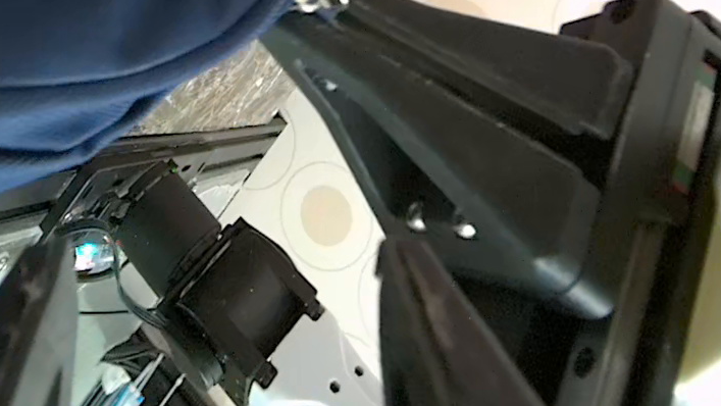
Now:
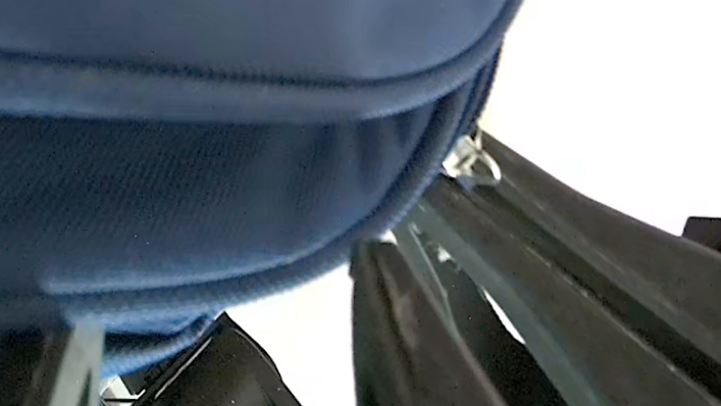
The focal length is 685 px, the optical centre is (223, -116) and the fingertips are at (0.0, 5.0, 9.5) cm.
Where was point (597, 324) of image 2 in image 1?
[439, 103]
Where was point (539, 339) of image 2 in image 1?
[393, 123]
